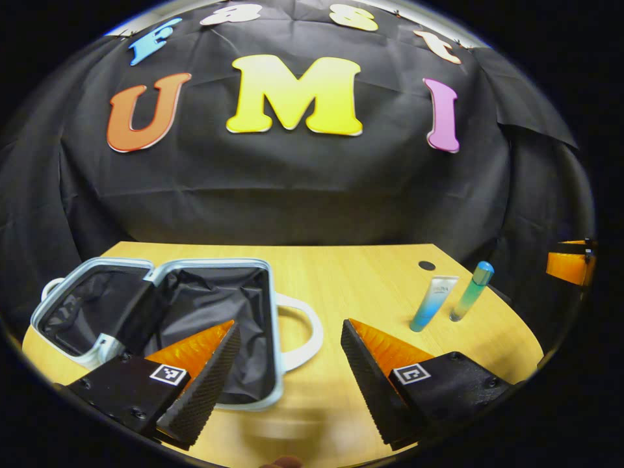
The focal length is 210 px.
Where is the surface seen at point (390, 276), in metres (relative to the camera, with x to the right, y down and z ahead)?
(0.189, 0.113, 0.461)

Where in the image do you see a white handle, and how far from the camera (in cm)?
[304, 331], 29.8 cm

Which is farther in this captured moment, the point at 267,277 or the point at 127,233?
the point at 127,233

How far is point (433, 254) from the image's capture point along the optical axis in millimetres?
581

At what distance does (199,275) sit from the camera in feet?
1.140

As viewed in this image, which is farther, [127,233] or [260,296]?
[127,233]

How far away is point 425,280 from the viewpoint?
44.6 centimetres

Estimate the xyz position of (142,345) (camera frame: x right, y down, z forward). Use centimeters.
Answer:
(-23.5, 17.9, 17.7)

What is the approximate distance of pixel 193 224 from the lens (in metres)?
0.523

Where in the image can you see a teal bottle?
[471,292]

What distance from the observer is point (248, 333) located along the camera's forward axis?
0.263 m

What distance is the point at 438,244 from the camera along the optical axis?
2.147 feet

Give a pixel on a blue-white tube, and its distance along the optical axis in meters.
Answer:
(432, 303), 0.268 meters

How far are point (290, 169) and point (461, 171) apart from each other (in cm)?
57.4

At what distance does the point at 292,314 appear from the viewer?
33.3 centimetres

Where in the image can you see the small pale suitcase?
(101, 343)

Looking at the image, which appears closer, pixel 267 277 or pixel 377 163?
pixel 267 277

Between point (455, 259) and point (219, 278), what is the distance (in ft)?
2.522

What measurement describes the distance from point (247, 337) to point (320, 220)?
0.401m

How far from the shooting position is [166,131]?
40.9cm

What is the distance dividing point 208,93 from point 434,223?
32.93 inches
